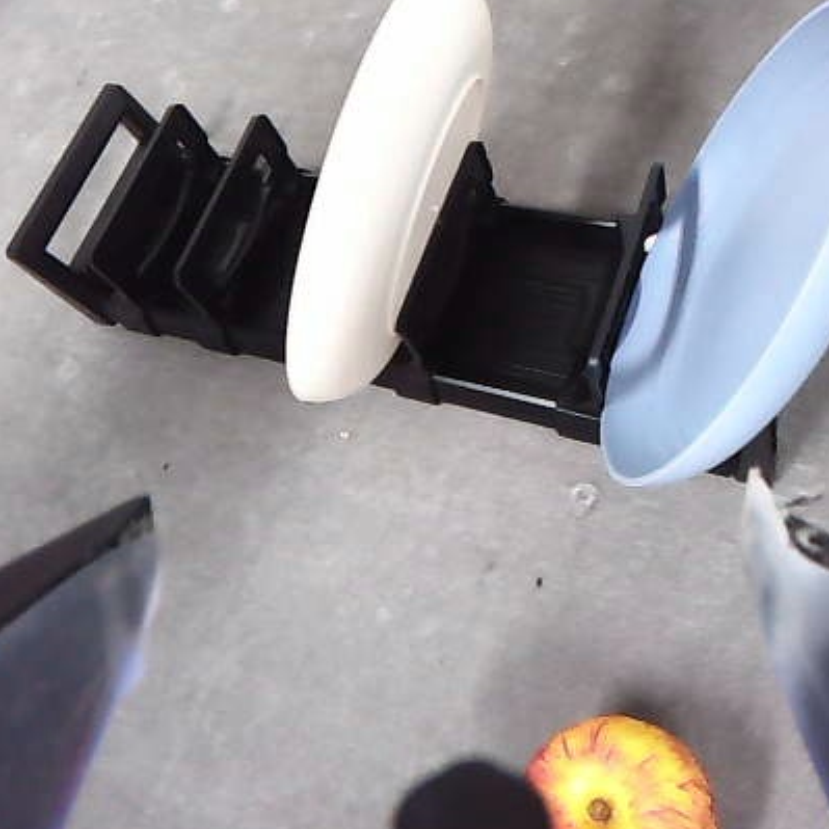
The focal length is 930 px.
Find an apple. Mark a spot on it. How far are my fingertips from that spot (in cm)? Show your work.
Where the fingertips would meet: pixel (458, 522), depth ≈ 13.4 cm
Apple: pixel (618, 784), depth ≈ 32.2 cm
Forward = object depth − fingertip depth = 32.2 − 13.4 = 18.8 cm
Right of the fingertips ≈ 5.5 cm
Down from the fingertips ≈ 12.6 cm
Distance = √(forward² + right² + down²) = √(18.8² + 5.5² + 12.6²) = 23.3 cm
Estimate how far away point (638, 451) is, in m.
0.37
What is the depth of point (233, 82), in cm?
62.3
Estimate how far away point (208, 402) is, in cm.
51.7
